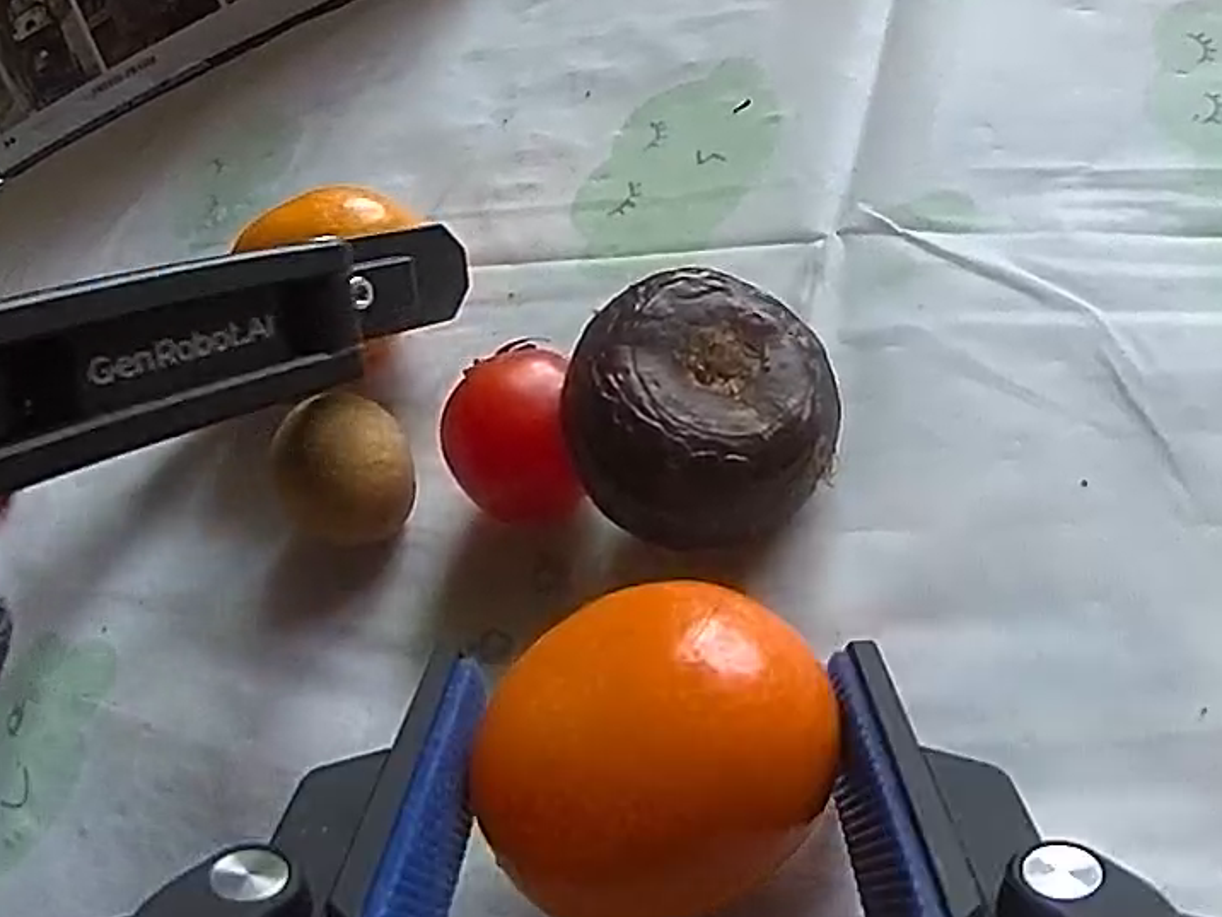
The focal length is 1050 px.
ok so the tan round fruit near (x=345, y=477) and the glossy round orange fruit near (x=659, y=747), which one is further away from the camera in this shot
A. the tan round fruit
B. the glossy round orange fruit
A
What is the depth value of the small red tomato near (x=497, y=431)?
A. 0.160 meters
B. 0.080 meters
A
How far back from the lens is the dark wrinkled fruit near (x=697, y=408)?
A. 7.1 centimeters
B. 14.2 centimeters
B
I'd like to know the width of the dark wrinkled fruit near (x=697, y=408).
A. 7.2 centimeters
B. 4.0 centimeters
B
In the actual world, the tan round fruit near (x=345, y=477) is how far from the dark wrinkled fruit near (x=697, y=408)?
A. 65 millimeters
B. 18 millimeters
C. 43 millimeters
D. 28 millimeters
A
